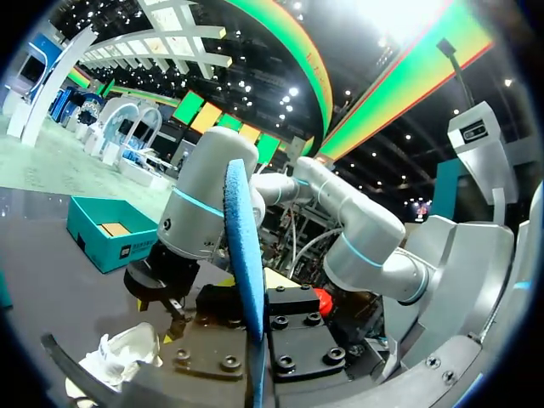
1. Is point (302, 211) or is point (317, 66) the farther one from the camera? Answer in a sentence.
Measured from the camera, the farther of point (302, 211) and point (317, 66) is point (317, 66).
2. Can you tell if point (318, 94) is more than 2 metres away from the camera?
yes
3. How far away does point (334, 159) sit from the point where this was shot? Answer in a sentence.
The camera is separated from point (334, 159) by 6.57 metres.
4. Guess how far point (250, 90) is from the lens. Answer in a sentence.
Looking through the camera, point (250, 90) is about 5.80 metres away.
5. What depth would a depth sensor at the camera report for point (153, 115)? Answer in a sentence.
In this image, the depth of point (153, 115) is roughly 4.53 metres.
